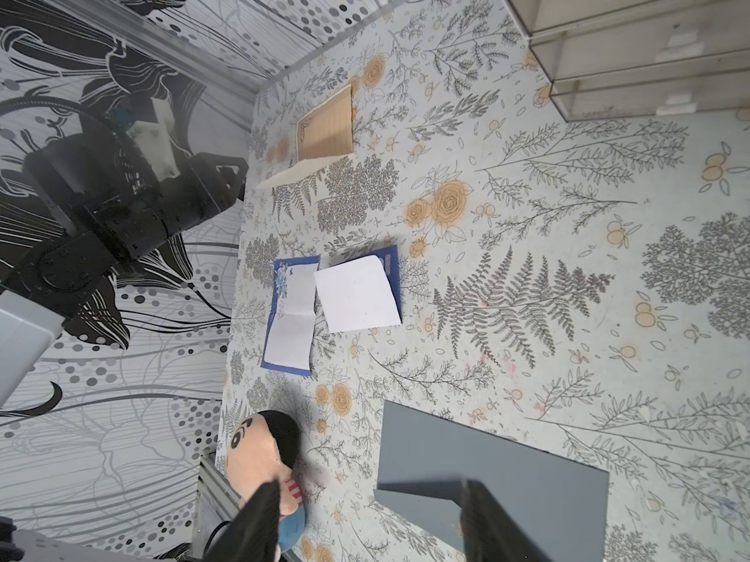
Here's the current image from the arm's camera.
Depth of the dark grey envelope seen at (494, 465) from the viewer? Spell it out.
Twelve inches.

To grab the dark grey envelope seen at (494, 465), do I steer left or right?
Right.

